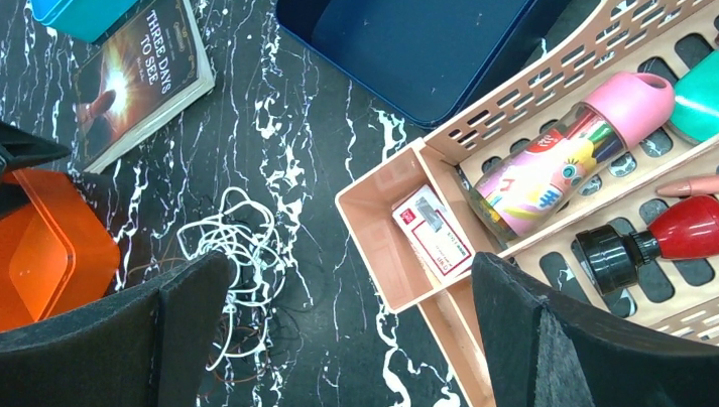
How far apart, point to point, are pixel [506, 34] and pixel [213, 307], in meters? Round it. Number only. Answer: 0.24
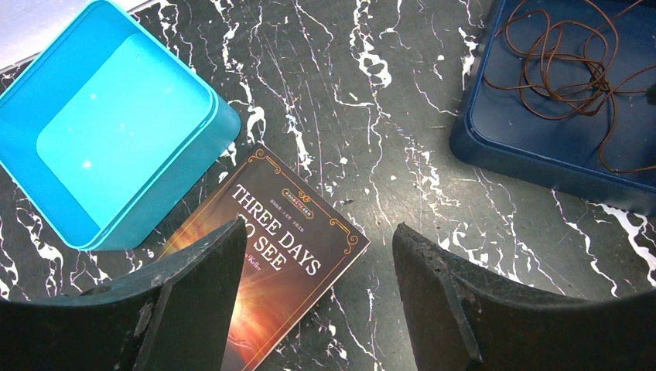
How far apart, point to point, are pixel [22, 115] and pixel [468, 331], in meters? Round it. Number only. Answer: 0.45
